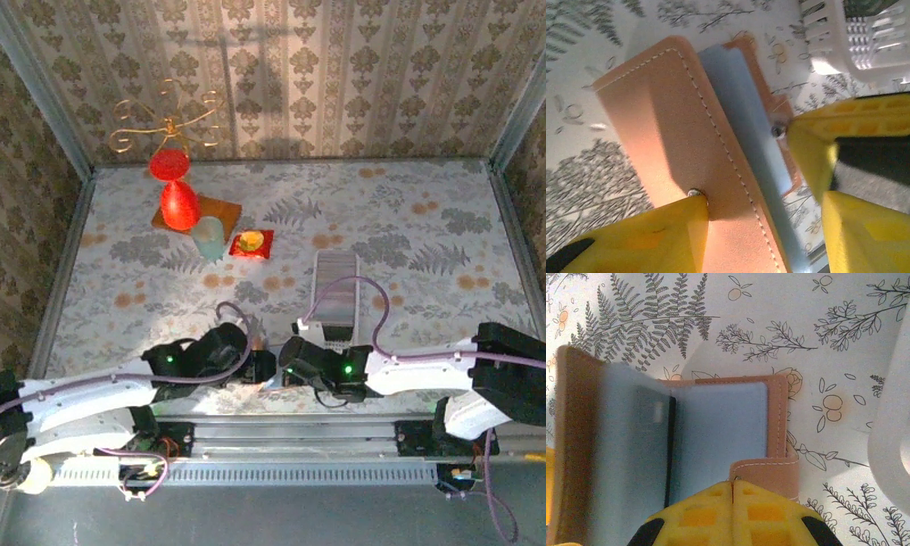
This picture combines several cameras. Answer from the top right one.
**So how far away from us is the holder near <861, 26> in this picture? Give it in centimeters.**
approximately 22.3 centimeters

**Tell me if the tool tip is pointed at the holder near <861, 26> with no more than 5 centimeters of miss.**
nope

